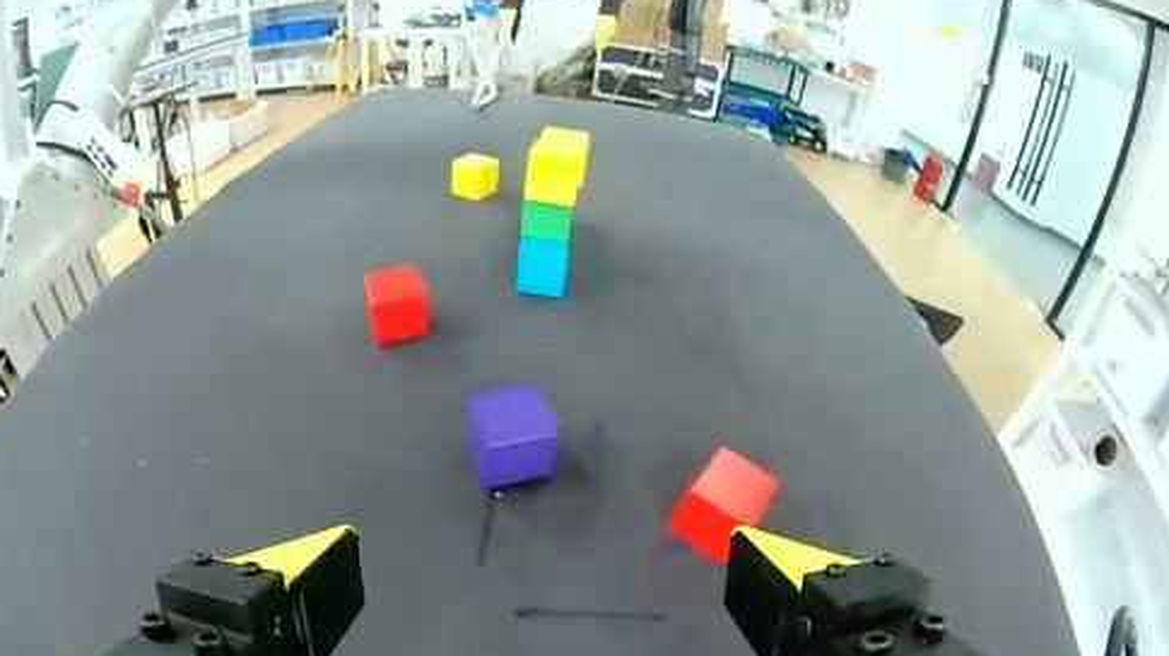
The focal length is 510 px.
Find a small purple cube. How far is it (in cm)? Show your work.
Pixel: (512, 423)
Opposite edges: (505, 389), (523, 482)
Span in pixels = √((523 - 505)² + (482 - 389)²) = 95 px
True span ≈ 3.9 cm
Distance = focal length · true span / span in pixels = 510 · 3.9 / 95 = 20.9 cm
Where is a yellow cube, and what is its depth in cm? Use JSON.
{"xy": [476, 174], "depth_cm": 41.1}
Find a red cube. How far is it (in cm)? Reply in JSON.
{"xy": [731, 493], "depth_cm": 18.3}
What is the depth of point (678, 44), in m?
2.15
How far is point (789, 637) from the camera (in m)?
0.07
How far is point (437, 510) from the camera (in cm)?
19.7
